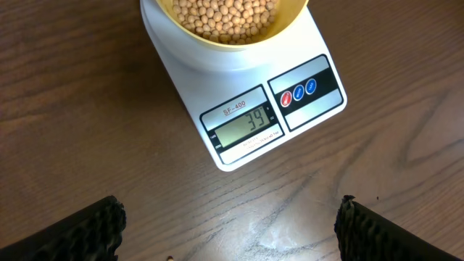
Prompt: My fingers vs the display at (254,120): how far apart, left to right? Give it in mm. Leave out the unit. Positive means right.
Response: +20

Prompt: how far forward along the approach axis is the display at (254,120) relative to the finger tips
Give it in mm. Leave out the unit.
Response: 137

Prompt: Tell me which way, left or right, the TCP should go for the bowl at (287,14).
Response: right

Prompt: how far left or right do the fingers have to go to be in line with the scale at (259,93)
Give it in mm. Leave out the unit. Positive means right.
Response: +25

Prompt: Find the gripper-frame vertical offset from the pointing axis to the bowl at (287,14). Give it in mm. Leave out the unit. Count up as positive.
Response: +73

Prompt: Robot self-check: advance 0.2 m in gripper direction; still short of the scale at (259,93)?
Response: nope

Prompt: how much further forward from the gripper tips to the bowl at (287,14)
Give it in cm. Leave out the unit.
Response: 13.3

